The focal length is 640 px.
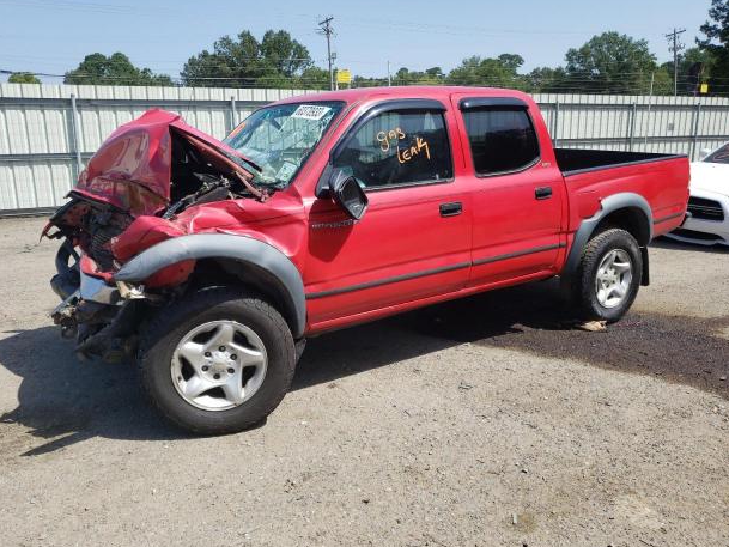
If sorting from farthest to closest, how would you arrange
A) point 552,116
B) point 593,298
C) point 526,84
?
point 526,84
point 552,116
point 593,298

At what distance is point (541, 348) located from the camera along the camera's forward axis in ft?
16.2

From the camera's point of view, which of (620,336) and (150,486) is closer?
(150,486)

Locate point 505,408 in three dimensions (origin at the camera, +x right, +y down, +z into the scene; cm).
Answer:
(86, 82, 391)

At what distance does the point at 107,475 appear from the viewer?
10.5 feet

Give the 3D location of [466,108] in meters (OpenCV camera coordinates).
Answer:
(0.71, -1.16, 4.51)

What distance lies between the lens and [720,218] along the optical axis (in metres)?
8.28

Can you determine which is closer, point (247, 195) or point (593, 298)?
point (247, 195)

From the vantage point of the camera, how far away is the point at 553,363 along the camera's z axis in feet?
15.2

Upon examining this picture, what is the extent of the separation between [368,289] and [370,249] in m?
0.25

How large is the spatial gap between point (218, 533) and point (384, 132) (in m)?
2.55

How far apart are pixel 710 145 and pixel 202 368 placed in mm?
19887

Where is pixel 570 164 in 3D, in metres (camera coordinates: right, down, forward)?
(2.18, -1.15, 6.83)

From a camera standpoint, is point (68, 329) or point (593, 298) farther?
point (593, 298)

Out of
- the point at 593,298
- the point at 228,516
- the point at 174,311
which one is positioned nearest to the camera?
the point at 228,516

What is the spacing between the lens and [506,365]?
4605 millimetres

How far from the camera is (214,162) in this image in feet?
12.4

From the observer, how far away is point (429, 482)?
3.11 meters

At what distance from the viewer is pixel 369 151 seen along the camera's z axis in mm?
4043

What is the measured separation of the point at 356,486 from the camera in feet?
10.1

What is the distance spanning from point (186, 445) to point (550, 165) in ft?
10.8

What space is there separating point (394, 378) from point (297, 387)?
25.9 inches

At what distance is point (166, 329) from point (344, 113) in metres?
1.70
